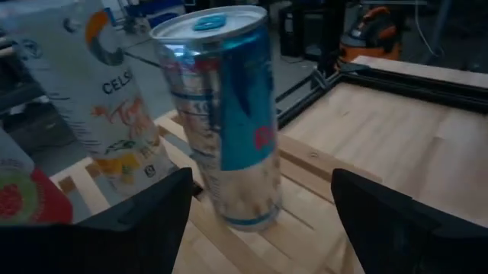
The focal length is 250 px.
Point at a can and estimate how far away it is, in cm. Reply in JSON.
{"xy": [59, 30], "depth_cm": 13.2}
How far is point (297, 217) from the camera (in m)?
0.178
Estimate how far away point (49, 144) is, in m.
2.259
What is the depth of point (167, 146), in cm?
26.4
